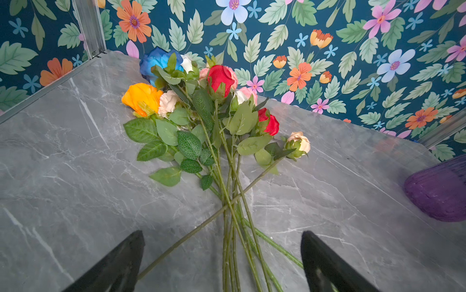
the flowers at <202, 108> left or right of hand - left
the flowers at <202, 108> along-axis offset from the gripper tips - 21 centimetres
